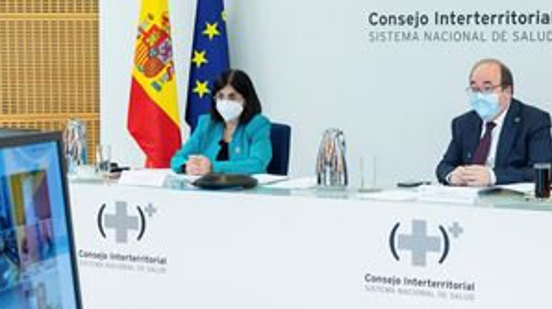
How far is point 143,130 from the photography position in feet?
25.5

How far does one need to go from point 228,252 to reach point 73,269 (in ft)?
12.0

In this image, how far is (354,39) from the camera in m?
7.50

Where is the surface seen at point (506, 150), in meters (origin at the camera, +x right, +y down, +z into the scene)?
(0.99, -0.02, 5.86)

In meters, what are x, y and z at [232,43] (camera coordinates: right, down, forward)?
(-0.25, -0.64, 7.91)

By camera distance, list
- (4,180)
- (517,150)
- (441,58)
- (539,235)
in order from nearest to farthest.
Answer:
1. (4,180)
2. (539,235)
3. (517,150)
4. (441,58)

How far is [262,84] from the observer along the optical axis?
7822 millimetres

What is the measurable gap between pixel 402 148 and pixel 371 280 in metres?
2.29

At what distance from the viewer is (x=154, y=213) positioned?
567 cm

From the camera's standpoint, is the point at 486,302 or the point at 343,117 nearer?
the point at 486,302

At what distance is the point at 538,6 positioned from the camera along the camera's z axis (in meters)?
6.95

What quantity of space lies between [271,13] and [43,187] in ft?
19.8

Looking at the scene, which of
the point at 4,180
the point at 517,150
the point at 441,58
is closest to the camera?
the point at 4,180

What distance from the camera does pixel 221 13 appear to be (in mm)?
7708

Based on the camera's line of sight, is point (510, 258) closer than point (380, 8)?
Yes

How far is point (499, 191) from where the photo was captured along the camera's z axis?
5321 millimetres

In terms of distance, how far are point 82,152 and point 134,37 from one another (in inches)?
85.9

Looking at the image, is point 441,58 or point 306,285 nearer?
point 306,285

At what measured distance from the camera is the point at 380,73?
743 cm

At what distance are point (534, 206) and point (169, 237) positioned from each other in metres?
1.56

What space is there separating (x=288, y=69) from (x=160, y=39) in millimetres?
741

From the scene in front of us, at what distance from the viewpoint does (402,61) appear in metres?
7.36

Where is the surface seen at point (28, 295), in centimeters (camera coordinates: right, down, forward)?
(-31, 18, 172)
